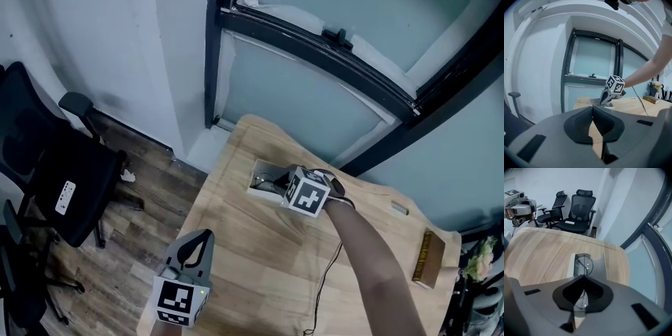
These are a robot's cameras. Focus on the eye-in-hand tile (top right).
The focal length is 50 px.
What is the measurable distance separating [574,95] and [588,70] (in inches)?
18.31

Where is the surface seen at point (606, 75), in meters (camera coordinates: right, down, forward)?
(0.323, -0.156, 0.836)

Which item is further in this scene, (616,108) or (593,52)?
(593,52)

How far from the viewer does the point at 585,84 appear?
2.586 ft

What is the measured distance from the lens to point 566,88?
780mm

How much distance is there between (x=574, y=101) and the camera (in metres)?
0.83

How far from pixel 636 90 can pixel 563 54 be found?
1.70m

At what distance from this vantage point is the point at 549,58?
396mm

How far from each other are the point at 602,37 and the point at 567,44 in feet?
1.98

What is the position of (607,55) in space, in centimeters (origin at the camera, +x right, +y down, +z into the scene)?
(35.0, -51.2, 79.3)

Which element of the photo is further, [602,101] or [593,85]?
[593,85]

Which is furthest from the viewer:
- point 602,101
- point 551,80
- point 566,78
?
point 566,78

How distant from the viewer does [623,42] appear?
67.9cm

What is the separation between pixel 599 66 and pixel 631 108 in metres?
0.73

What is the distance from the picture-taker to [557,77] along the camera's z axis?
0.58 m

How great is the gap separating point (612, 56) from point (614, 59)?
6.5 centimetres

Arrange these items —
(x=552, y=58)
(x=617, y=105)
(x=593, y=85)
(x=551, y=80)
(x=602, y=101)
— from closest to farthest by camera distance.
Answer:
(x=602, y=101)
(x=617, y=105)
(x=552, y=58)
(x=551, y=80)
(x=593, y=85)

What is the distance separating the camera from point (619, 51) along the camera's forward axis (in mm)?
714

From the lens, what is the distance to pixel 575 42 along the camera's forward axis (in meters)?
0.71

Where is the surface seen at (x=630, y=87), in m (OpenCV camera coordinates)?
(0.956, 0.089, 0.901)

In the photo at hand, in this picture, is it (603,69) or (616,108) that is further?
(603,69)

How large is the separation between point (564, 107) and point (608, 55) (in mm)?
1215

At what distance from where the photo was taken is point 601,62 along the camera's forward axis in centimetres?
80.3
